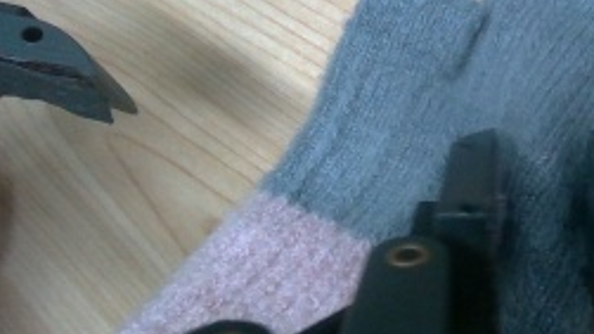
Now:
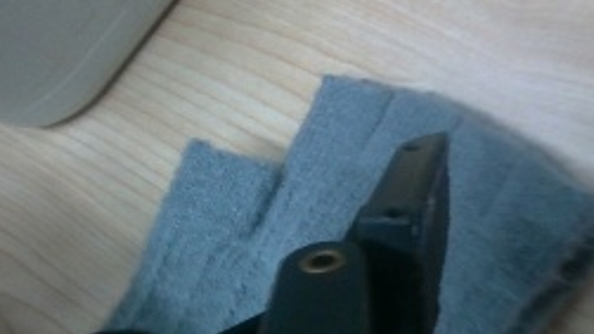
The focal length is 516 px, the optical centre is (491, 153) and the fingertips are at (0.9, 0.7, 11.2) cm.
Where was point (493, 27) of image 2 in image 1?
out of view
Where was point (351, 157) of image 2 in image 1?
[567, 2]
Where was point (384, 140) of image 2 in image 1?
out of view
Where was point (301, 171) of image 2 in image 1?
[509, 13]
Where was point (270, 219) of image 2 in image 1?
[476, 63]
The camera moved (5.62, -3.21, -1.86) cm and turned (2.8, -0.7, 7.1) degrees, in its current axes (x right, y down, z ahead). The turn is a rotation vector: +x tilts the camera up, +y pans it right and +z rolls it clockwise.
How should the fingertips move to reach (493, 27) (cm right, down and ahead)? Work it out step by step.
Same point in image 1: out of view, so can't triangulate
Estimated depth ≈ 17.3 cm
Right of the camera = (x − centre x) × depth / focal length = (493 − 491) × 17.3 / 516 = 0.1 cm
Down from the camera = (y − centre y) × depth / focal length = (27 − 153) × 17.3 / 516 = -4.2 cm
From the fingertips = (right, down, depth) − fingertips = (0.1, -4.2, 17.3) − (0.9, 0.7, 11.2) = (-0.8, -4.9, 6.1) cm
Would the fingertips close on that exact spot? no
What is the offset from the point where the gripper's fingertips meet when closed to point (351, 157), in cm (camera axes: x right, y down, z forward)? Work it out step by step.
Same point in image 1: (567, 2)
Lens distortion: small
Corrected for the turn = (567, 2) rotated by (-2.8, 0.7, -7.1) degrees = (555, 20)
Disparity in x = 555 − 351 = 204 px
Pixels from centre = 555 − 491 = 64 px
Depth = (focal length × move right − pixels from centre × move ahead) / disparity = (516 × 5.62 − 64 × (-1.86)) / 204 = (2899.92 − (-119.04)) / 204 = 3018.96 / 204 = 14.8 cm
Right of the camera = (x − centre x) × depth / focal length = (351 − 491) × 14.8 / 516 = -4.0 cm
Down from the camera = (y − centre y) × depth / focal length = (157 − 153) × 14.8 / 516 = 0.1 cm
From the fingertips = (right, down, depth) − fingertips = (-4.0, 0.1, 14.8) − (0.9, 0.7, 11.2) = (-4.9, -0.6, 3.6) cm
Would the fingertips close on that exact spot? no
